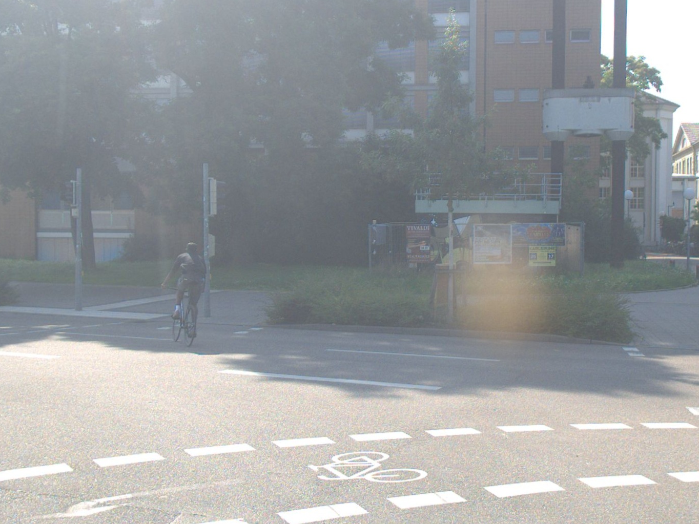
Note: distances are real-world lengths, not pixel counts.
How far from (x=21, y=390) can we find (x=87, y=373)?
4.90 ft

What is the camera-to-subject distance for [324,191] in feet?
97.7

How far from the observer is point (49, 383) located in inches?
393

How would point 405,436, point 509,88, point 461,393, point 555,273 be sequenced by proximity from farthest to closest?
point 509,88 → point 555,273 → point 461,393 → point 405,436

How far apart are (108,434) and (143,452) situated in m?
0.74

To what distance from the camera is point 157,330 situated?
17312mm

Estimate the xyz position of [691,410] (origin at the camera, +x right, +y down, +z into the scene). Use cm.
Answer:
(356, 147, 841)

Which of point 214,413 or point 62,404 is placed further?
point 62,404

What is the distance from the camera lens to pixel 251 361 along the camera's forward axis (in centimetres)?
1228

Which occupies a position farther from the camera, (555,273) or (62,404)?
(555,273)

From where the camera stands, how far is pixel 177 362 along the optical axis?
1187cm

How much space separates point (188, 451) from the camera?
6642mm

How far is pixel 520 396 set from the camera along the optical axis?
927 cm

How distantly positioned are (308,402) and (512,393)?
241 cm

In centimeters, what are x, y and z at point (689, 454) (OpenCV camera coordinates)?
(282, 152, 669)

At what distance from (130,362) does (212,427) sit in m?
5.01

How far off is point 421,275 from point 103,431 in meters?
19.7

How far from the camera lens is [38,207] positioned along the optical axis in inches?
1486

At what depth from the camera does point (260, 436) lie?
7091mm

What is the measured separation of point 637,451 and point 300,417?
3113 mm

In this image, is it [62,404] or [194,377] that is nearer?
[62,404]

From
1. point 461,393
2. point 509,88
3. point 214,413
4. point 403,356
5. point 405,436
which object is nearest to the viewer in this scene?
point 405,436

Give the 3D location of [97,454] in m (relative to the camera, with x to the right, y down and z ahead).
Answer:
(-1.95, 1.42, 6.57)
